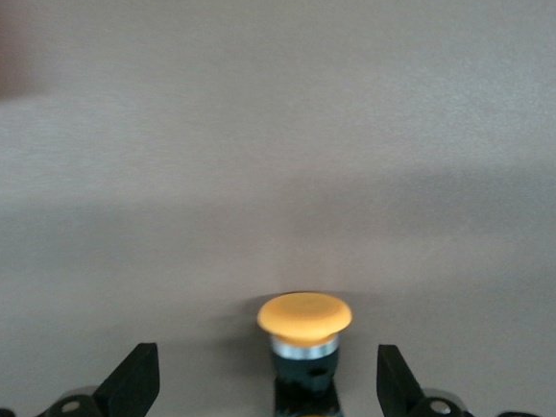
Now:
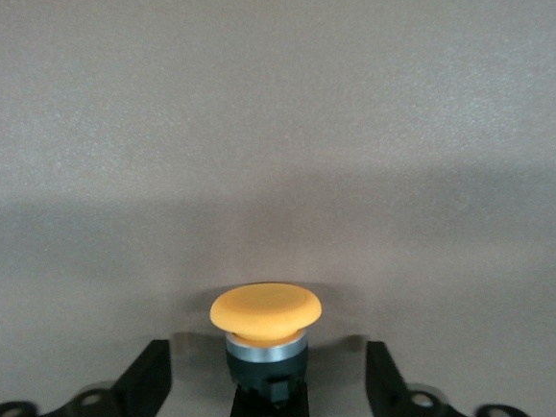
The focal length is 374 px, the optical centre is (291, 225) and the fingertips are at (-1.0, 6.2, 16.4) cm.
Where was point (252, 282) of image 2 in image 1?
[287, 290]
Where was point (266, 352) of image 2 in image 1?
[306, 351]
